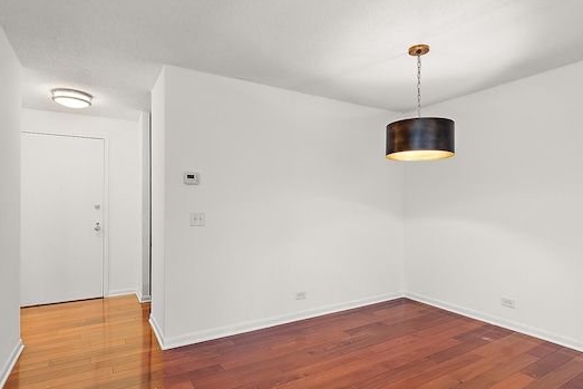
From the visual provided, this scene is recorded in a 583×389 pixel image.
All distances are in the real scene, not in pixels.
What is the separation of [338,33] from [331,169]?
1.82 meters

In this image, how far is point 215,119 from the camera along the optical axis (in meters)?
3.43

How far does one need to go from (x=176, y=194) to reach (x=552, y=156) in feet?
11.6

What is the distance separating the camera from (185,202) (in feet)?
10.7

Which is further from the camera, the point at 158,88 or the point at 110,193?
the point at 110,193

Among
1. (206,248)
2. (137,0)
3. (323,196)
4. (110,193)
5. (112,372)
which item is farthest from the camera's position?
(110,193)

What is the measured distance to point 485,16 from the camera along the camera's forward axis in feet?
7.50

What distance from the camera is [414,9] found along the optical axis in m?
2.23

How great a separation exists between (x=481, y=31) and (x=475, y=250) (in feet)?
7.67

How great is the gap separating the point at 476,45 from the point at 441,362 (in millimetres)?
2594

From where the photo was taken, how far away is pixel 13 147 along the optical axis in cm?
293

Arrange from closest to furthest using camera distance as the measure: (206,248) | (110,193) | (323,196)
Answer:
(206,248) → (323,196) → (110,193)

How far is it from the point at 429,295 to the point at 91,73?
4564mm

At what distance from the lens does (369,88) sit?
3777mm

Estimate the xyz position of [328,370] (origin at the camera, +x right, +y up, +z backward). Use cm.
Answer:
(29, -139, -262)

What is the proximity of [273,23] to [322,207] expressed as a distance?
216 cm

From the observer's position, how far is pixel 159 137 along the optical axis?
3.45 meters

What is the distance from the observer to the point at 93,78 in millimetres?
3536

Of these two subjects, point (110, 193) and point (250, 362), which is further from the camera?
point (110, 193)

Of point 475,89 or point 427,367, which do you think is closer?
point 427,367

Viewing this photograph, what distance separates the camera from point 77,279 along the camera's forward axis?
187 inches

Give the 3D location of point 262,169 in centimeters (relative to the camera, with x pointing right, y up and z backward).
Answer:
(-30, 26, -367)

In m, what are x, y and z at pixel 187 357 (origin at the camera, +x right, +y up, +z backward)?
(-0.88, -1.40, -2.89)
